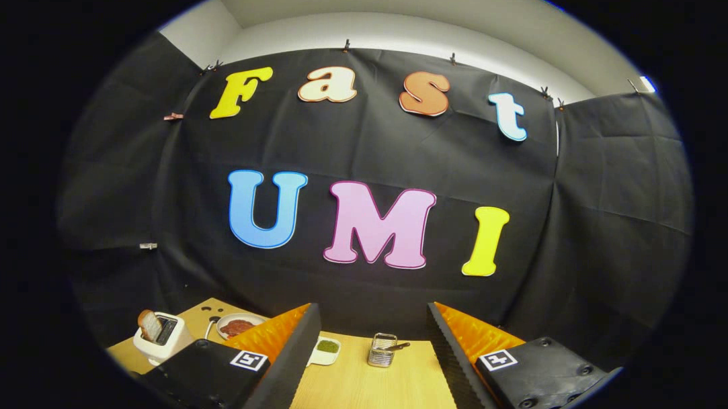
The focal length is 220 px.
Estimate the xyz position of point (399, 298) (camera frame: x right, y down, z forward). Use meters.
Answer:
(0.123, 0.381, 0.707)

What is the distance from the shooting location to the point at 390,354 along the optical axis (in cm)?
49.4

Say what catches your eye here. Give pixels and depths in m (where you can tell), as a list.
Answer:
- small metal holder (378, 352): 0.499 m
- white toaster (161, 337)
- white plate (245, 316): 0.640 m
- wooden table (358, 393)

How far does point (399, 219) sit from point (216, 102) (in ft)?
3.490

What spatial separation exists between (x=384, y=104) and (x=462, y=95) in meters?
0.322

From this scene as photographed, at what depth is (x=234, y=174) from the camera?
2.427 ft

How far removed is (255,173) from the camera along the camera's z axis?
735mm

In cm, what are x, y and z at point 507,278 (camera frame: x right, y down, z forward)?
(57.5, 33.2, 70.0)

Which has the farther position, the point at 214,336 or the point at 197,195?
the point at 197,195

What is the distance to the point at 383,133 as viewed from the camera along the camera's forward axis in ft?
2.387

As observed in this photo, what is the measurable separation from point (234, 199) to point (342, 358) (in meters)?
0.739

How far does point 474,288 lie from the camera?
70.1cm

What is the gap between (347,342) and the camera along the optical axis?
2.004 ft

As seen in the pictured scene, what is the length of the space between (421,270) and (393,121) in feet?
1.994

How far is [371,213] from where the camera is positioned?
710 mm

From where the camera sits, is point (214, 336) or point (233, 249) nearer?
point (214, 336)

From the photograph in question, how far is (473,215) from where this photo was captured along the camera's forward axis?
2.314 ft
